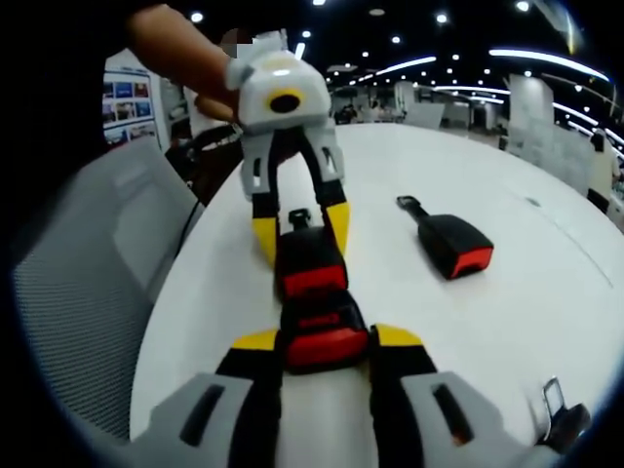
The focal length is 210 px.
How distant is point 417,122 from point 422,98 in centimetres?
467.8

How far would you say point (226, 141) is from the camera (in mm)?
889

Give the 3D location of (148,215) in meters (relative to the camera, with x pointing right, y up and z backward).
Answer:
(-0.245, 0.033, -0.220)

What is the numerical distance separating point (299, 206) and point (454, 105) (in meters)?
6.140

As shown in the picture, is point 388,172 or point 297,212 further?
point 388,172

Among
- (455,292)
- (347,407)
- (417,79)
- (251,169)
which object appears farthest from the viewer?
(417,79)

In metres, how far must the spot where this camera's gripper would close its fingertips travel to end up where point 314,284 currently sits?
0.034

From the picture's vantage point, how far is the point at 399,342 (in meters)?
0.083

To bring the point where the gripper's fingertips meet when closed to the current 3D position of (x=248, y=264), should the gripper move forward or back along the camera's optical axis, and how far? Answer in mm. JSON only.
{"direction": "forward", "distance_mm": 70}

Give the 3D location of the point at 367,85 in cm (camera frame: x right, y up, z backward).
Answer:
(138.7, 445.1, -462.6)

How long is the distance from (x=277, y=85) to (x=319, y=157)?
3.12 inches

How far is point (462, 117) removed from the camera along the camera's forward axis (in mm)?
3747

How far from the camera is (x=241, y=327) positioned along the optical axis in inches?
5.37

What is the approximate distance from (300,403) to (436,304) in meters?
0.114

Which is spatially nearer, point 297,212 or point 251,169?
point 251,169

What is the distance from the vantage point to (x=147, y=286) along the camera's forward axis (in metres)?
0.182

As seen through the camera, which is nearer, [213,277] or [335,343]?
[335,343]

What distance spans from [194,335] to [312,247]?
122 mm

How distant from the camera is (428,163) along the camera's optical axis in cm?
41.6

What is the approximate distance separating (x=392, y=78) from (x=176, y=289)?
6.542 m

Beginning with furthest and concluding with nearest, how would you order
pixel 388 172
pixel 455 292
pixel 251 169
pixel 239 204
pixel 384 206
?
1. pixel 388 172
2. pixel 239 204
3. pixel 384 206
4. pixel 251 169
5. pixel 455 292

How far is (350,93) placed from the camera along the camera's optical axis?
488.0 cm

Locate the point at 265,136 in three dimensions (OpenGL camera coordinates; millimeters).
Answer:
(-48, 93, -165)

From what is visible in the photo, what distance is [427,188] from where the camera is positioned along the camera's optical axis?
29.5cm

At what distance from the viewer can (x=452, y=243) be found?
138 mm

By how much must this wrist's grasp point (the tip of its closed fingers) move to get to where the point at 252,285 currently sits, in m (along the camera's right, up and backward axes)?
(-0.063, 0.021, -0.047)

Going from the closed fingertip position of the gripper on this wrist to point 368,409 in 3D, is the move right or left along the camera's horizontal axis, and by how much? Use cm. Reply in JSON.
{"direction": "right", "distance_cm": 2.2}
